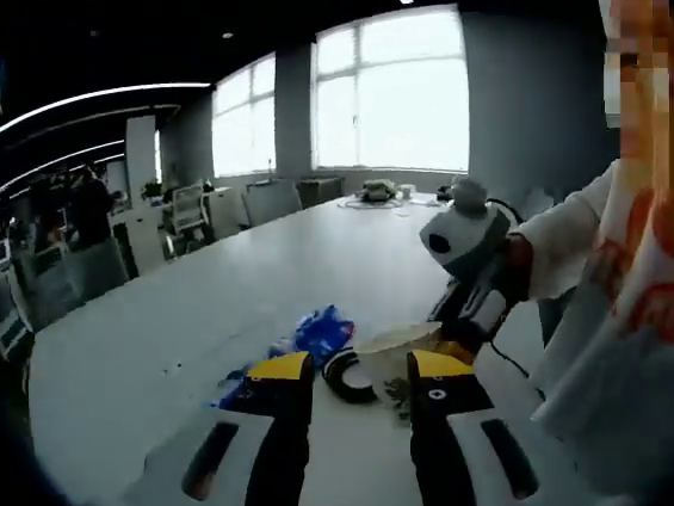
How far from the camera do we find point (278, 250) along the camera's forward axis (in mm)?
902

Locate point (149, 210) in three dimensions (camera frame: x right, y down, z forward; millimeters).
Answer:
(-2260, -468, 2374)

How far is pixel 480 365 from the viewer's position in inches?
13.26

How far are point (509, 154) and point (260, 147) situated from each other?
3083 mm

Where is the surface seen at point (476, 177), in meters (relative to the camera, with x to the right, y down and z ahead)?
(1.197, -0.653, 1.869)

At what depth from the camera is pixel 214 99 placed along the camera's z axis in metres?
3.54

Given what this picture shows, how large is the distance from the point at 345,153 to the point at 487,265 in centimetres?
265.7

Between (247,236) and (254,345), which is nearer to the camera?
(254,345)

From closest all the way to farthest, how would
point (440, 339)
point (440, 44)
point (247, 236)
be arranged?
point (440, 339), point (247, 236), point (440, 44)

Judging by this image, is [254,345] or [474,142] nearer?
[254,345]

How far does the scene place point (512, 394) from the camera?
0.27 metres

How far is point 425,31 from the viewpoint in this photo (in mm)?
1628

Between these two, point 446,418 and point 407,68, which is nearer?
point 446,418

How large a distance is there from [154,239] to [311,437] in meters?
3.08

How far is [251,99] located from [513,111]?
339.2 centimetres

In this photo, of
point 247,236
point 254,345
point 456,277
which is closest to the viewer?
point 456,277

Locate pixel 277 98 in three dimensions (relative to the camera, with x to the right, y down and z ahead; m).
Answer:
(-0.823, -1.987, 2.779)

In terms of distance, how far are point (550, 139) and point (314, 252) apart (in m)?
2.08

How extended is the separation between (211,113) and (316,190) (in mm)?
3084

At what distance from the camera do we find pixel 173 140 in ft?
15.18

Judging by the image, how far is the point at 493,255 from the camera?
191 millimetres

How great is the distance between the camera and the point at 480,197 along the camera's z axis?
0.20 m

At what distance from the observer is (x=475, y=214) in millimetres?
205
